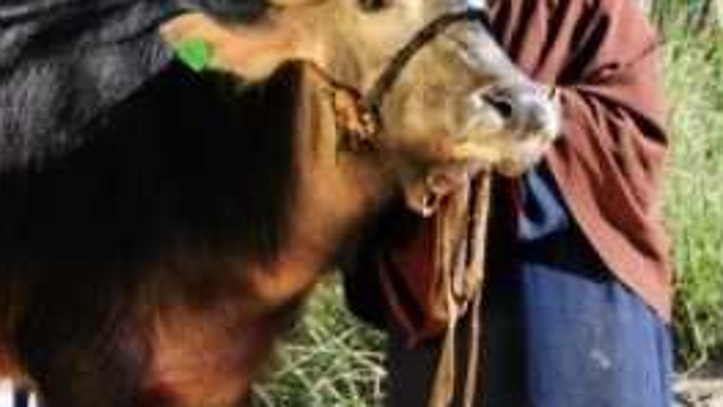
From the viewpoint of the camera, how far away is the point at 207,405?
13.6 ft

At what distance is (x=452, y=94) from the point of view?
3473 mm

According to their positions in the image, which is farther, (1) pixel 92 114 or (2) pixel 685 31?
(2) pixel 685 31

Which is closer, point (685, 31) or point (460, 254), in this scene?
point (460, 254)

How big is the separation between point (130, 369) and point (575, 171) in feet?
3.01

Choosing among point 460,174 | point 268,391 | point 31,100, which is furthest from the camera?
point 268,391

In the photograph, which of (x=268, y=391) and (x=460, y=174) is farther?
(x=268, y=391)

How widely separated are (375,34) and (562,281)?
508 millimetres

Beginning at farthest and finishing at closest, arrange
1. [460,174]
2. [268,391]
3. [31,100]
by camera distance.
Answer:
[268,391]
[31,100]
[460,174]

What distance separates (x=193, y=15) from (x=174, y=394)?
74 cm

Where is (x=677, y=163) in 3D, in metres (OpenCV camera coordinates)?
(0.92, -0.12, 6.56)

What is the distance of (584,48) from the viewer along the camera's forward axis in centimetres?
368

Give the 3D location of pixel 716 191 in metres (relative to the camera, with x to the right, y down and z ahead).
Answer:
(1.01, -0.04, 6.39)

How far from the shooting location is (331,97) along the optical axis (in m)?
3.83

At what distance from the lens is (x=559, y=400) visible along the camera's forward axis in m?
3.59

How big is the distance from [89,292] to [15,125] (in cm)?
41

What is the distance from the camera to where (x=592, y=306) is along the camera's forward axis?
360 cm

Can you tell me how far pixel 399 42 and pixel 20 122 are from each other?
92cm

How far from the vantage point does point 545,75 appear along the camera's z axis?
3.66 m

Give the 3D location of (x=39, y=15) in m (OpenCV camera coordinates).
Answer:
(-0.63, -0.37, 4.32)

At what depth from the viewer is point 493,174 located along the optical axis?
3.58 meters

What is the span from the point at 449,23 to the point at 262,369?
95 centimetres

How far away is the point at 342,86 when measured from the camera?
148 inches
